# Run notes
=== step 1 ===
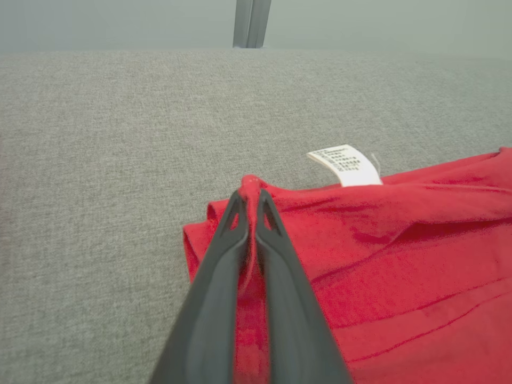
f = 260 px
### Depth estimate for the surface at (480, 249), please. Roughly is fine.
16 centimetres

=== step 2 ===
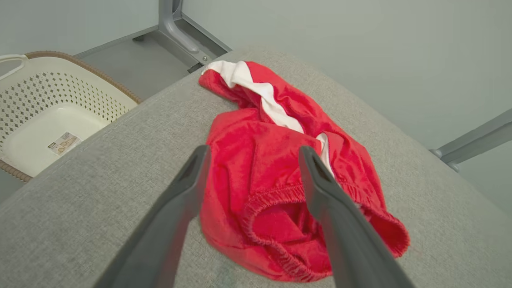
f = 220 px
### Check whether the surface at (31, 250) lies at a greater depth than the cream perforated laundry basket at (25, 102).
no

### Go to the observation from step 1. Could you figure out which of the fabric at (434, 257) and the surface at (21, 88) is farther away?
the surface at (21, 88)

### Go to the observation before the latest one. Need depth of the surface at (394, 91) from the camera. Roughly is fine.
27 centimetres

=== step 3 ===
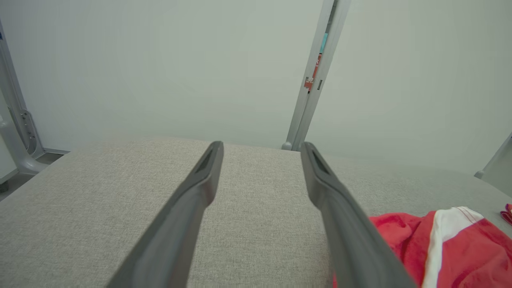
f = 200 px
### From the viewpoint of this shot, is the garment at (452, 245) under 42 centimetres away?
yes

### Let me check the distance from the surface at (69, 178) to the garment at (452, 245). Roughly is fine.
53 centimetres

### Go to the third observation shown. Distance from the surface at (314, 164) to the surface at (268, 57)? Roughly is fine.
60 centimetres

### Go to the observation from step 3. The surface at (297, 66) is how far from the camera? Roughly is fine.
64 centimetres

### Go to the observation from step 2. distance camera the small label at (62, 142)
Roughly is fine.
49 centimetres

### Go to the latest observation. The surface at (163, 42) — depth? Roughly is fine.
59 centimetres

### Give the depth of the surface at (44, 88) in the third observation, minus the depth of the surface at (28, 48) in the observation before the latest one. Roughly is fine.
21 centimetres

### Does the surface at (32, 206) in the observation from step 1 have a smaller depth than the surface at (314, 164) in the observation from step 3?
no

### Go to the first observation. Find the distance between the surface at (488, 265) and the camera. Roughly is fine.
16 centimetres

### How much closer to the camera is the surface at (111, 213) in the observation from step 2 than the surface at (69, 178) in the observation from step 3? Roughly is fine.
12 centimetres

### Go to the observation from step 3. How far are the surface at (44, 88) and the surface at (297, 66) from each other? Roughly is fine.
87 centimetres

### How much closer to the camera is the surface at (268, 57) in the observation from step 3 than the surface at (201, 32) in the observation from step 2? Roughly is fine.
18 centimetres

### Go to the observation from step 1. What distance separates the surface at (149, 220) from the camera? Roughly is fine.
14 centimetres

